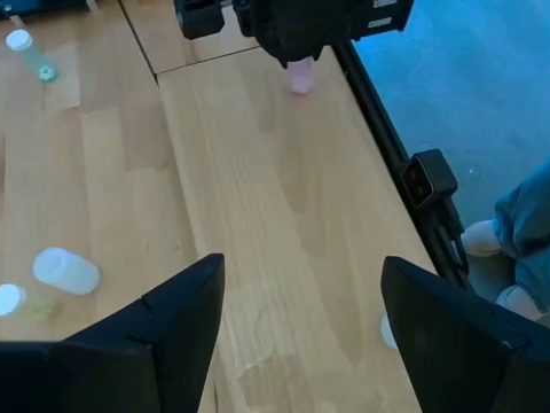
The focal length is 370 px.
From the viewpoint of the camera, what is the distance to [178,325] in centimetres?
6.8

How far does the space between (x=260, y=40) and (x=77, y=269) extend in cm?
25.7

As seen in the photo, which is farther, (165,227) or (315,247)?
(165,227)

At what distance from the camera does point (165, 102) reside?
40.7 centimetres

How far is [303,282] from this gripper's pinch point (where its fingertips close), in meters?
0.220

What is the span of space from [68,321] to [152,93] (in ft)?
0.933

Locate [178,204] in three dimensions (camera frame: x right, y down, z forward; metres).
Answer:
(-0.106, -0.002, 0.406)

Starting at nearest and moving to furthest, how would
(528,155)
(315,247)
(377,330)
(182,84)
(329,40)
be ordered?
(329,40) < (377,330) < (315,247) < (182,84) < (528,155)

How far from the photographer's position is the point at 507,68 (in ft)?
5.029

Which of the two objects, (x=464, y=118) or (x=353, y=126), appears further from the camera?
(x=464, y=118)

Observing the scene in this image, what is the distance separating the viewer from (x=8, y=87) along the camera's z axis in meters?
0.481

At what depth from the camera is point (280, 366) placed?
0.972 feet

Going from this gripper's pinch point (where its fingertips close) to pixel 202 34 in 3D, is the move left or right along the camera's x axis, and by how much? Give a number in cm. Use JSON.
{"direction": "left", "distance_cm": 6.4}

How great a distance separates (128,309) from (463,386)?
2.56 inches

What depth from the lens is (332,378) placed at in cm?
29.2

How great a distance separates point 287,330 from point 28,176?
35.0cm

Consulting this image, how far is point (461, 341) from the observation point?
69 mm

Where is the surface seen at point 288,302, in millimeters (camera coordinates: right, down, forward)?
(11, 82, 317)

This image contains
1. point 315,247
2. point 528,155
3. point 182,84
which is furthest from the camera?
point 528,155

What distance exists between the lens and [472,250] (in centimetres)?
116.6

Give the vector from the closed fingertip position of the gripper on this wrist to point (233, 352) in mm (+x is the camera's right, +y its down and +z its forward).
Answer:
(-43, 100, 192)

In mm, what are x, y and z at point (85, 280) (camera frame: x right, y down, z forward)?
(-182, 71, 352)

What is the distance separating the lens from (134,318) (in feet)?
0.218

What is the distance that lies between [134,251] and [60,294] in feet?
0.274

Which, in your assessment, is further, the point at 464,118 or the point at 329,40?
the point at 464,118

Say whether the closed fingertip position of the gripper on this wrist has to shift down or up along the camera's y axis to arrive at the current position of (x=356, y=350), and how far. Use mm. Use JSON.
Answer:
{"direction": "down", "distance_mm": 97}

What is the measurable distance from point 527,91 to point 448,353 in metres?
1.781
